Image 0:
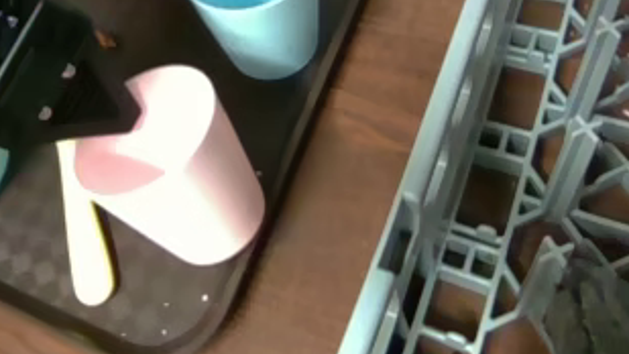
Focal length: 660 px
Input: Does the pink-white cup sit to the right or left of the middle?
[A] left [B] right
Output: A
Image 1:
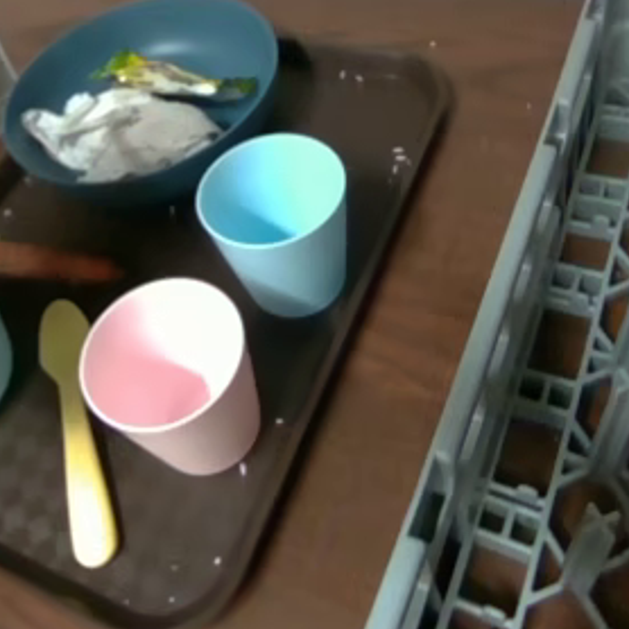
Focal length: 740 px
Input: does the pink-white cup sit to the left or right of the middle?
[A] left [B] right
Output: A
